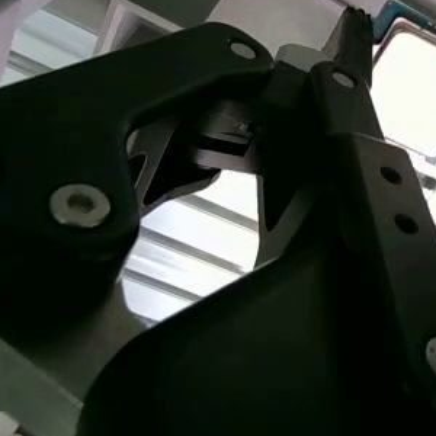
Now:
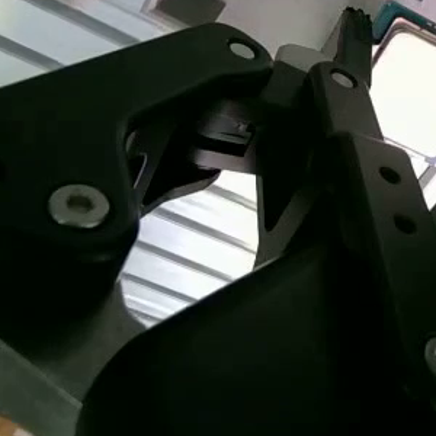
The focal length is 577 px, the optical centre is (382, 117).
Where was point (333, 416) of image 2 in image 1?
on the gripper
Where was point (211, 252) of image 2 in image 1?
hidden
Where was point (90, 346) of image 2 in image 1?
on the gripper
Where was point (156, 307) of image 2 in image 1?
hidden
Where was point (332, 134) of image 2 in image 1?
on the gripper
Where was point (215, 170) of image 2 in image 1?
on the gripper
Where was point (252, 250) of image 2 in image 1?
hidden
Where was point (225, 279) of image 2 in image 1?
hidden
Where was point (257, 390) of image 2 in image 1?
on the gripper
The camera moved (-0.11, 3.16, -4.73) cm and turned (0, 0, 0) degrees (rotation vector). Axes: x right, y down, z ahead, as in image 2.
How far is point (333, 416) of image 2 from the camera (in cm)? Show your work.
In image 1: it moves with the camera, so can't triangulate
Depth by eye ~ 6.1 cm
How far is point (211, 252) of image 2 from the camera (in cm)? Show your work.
In image 1: hidden, so can't triangulate
Depth by eye ~ 42.9 cm
